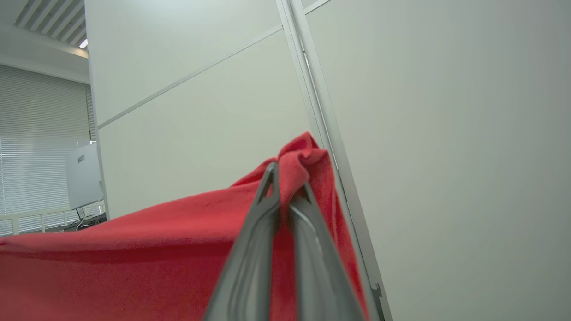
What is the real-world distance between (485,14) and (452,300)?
2.242 ft

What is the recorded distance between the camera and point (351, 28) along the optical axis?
637 millimetres

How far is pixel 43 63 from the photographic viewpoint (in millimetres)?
2063

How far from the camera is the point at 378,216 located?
580 mm

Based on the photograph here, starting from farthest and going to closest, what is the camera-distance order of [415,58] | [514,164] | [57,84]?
1. [57,84]
2. [415,58]
3. [514,164]

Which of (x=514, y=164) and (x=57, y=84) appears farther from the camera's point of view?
(x=57, y=84)

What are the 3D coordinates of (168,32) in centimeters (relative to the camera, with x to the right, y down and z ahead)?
(-48.0, -52.6, 90.3)

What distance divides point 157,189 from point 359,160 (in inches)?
29.80

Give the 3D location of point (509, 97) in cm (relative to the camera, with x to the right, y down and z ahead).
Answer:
(50.7, -14.2, 48.0)

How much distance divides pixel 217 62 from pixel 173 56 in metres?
0.225

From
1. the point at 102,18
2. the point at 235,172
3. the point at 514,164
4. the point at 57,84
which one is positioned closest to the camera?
the point at 514,164

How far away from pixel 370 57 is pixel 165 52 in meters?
0.790

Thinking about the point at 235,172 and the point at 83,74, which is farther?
the point at 83,74

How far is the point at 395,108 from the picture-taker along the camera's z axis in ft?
1.904

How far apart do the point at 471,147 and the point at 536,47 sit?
0.265 metres

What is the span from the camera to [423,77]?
55.6cm

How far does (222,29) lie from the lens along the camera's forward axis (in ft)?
2.649

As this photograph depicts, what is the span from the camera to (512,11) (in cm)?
48.1

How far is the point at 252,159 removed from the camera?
73.1 centimetres

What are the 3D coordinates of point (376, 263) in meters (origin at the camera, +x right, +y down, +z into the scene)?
(0.234, 0.266, 0.579)

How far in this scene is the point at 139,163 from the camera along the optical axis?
920 mm

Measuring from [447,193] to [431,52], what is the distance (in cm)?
35.3

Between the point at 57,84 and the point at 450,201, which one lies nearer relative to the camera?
the point at 450,201
